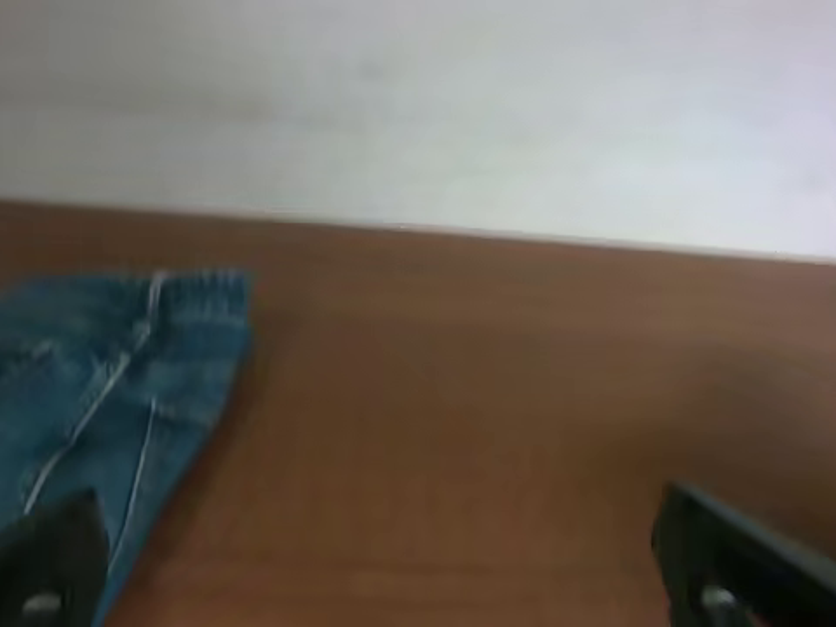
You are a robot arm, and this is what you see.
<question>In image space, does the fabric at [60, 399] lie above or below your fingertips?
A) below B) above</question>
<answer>B</answer>
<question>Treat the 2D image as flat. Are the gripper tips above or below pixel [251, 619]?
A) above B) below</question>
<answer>A</answer>
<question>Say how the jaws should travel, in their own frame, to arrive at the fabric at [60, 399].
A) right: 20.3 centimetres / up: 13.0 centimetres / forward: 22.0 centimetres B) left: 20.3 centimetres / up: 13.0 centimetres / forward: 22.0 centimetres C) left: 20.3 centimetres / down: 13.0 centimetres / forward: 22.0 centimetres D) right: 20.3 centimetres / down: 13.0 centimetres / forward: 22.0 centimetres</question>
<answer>C</answer>
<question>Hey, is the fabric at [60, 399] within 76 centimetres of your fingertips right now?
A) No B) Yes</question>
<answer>B</answer>
